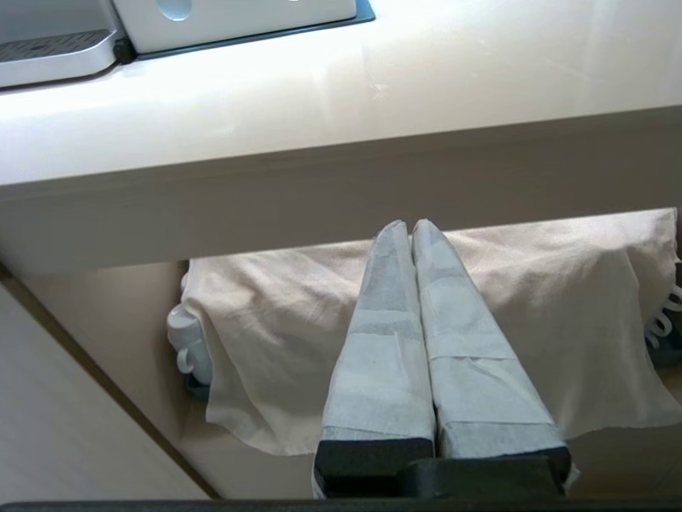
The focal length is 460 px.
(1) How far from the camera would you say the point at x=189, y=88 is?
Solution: It's 49.5 centimeters away.
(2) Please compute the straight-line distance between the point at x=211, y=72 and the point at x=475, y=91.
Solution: 29.3 centimeters
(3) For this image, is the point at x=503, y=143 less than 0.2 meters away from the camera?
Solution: No.
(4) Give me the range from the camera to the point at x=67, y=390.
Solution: Depth: 60.4 centimeters.
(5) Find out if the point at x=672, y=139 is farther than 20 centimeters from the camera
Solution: Yes.
